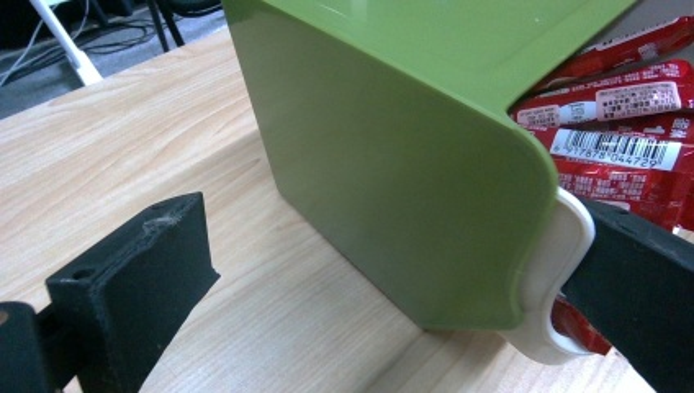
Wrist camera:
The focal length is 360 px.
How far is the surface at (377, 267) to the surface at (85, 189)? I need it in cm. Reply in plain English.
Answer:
The distance from the surface at (377, 267) to the surface at (85, 189) is 20.8 cm.
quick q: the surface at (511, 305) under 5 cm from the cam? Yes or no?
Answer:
No.
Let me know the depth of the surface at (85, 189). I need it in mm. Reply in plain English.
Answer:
The camera is separated from the surface at (85, 189) by 240 mm.
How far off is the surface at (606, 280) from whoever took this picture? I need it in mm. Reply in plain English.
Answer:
The z-distance from the camera to the surface at (606, 280) is 70 mm.
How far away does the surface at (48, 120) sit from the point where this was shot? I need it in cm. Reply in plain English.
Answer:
Seen from the camera, the surface at (48, 120) lies at a depth of 28.7 cm.
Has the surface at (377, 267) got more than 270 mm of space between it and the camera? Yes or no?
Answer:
No.
